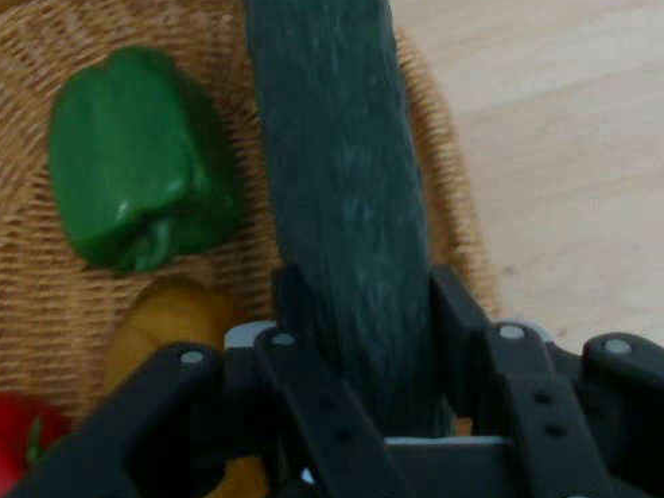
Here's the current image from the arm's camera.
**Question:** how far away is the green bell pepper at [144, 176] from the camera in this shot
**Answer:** 31.0 cm

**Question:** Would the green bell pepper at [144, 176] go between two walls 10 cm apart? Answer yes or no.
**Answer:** yes

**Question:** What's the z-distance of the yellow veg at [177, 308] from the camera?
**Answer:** 30.5 cm

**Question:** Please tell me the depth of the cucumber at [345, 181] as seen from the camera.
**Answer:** 17.3 cm

